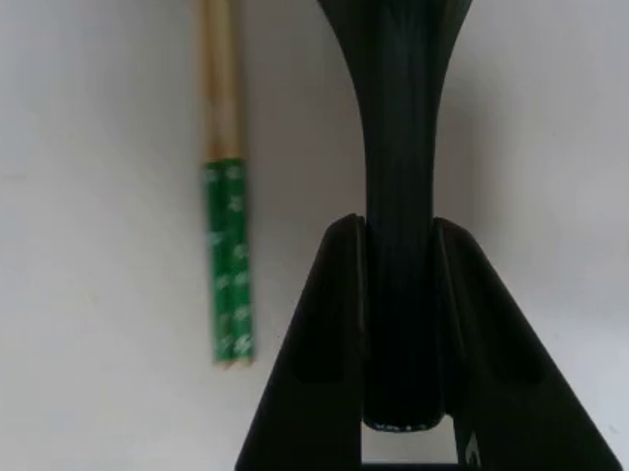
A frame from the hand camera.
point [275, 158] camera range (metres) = 0.18
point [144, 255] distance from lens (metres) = 0.19
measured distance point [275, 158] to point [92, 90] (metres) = 0.07
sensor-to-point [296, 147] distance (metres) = 0.18
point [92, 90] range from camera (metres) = 0.19
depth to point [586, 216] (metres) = 0.17
